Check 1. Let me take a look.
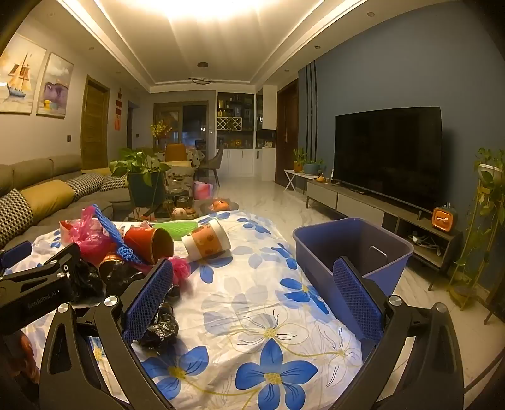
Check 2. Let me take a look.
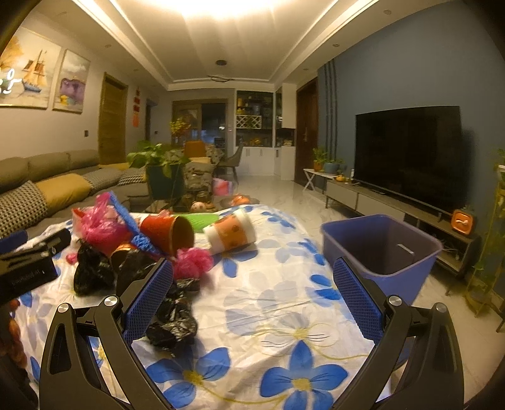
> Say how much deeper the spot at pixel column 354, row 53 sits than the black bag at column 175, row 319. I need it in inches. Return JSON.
{"result_in": 64}
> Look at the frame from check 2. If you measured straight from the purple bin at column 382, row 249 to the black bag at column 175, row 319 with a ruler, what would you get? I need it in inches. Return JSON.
{"result_in": 20}
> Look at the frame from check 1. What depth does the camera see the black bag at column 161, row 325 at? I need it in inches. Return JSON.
{"result_in": 7}
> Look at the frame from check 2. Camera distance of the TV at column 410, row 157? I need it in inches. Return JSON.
{"result_in": 49}
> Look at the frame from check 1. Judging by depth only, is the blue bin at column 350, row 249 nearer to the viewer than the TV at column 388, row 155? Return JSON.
{"result": true}
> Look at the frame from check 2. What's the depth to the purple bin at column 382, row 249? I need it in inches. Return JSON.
{"result_in": 17}
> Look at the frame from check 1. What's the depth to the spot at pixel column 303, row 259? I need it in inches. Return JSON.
{"result_in": 16}
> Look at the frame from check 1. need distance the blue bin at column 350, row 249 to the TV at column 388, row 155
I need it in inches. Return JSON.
{"result_in": 57}
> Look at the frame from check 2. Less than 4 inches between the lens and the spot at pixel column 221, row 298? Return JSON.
{"result": false}
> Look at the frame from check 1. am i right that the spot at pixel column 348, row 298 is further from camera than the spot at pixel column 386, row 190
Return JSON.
{"result": false}
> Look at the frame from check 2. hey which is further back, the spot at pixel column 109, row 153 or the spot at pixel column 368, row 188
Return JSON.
{"result": "spot at pixel column 109, row 153"}
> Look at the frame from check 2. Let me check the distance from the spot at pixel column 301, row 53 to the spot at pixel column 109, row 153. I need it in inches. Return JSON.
{"result_in": 146}
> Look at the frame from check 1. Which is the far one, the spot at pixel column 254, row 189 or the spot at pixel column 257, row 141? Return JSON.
{"result": "spot at pixel column 257, row 141"}
